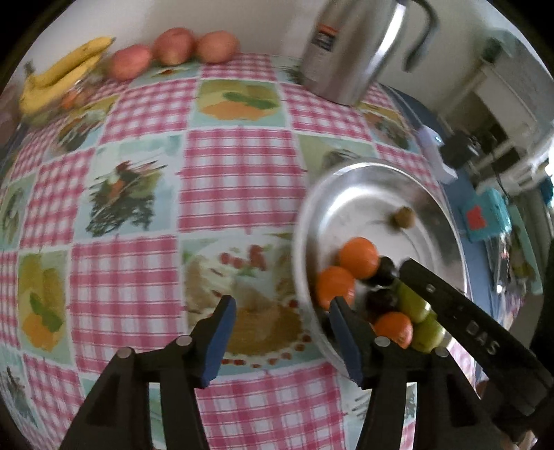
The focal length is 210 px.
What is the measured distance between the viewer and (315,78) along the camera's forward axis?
24.6 cm

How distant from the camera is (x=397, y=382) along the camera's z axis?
0.051 m

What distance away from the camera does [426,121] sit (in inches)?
14.17

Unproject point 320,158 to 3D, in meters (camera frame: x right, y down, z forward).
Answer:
(0.044, -0.096, 0.223)

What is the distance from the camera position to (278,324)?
0.533 ft

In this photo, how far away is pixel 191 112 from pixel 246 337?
0.817ft

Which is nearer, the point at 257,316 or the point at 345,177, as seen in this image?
the point at 257,316

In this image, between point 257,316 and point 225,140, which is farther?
point 225,140

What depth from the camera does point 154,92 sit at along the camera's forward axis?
0.202 meters

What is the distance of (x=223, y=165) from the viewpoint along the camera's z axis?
19.3 centimetres

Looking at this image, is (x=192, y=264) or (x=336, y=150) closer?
(x=192, y=264)

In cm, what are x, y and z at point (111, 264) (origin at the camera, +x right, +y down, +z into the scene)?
(-14.7, 1.8, 14.1)

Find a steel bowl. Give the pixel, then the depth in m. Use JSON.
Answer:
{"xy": [350, 193], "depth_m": 0.208}

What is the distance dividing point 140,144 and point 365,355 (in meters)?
0.265

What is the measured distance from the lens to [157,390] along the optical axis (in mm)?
120

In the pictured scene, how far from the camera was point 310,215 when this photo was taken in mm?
164

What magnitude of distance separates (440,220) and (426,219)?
20 mm

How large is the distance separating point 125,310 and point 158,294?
0.035 m
